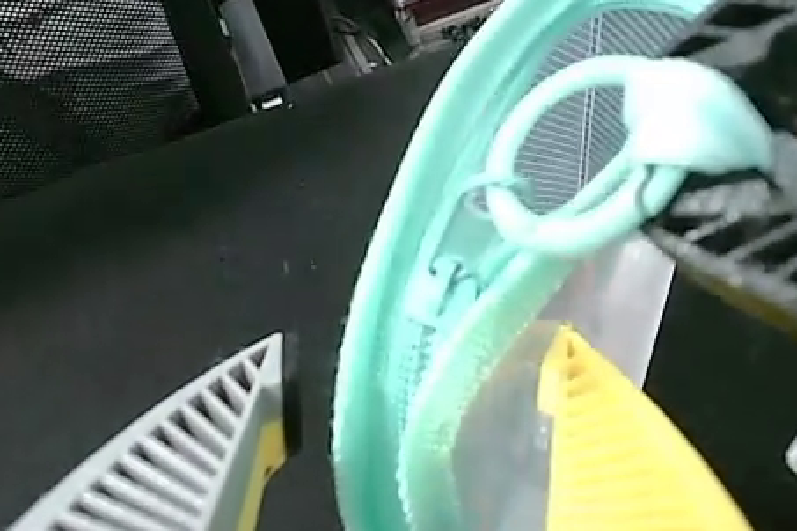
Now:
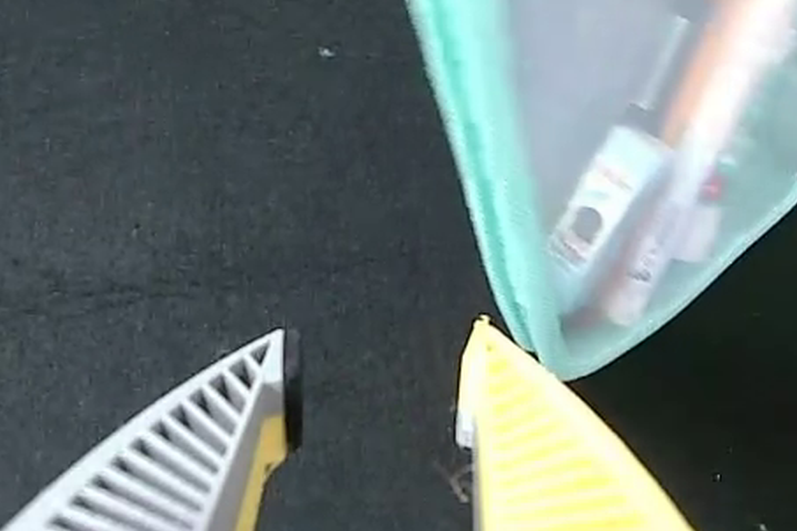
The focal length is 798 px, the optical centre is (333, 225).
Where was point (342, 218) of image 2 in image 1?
[282, 522]
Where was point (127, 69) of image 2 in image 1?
[58, 407]
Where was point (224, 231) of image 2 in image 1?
out of view
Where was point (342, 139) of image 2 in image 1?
hidden
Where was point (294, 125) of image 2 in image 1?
hidden
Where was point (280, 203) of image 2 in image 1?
hidden
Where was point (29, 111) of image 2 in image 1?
out of view
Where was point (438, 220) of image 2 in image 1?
hidden
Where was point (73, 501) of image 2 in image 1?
on the gripper
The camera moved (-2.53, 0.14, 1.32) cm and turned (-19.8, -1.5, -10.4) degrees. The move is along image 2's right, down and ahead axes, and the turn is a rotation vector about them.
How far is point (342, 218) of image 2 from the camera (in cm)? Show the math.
In image 1: (282, 522)
Lens distortion: small
With the camera's turn undone = (282, 522) rotated by (19.8, 1.5, 10.4) degrees = (280, 224)
Parallax in x = 280 - 342 = -62 px
Pixels from centre = 280 - 333 = -53 px
Depth = (focal length * move right - pixels from centre * move ahead) / parallax = (798 * (-2.53) - (-53) * 1.32) / (-62) = (-2018.94 - (-69.96)) / (-62) = -1948.98 / (-62) = 31.4 cm
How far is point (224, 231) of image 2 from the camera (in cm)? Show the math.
In image 1: out of view, so can't triangulate
Estimated depth ~ 32.6 cm
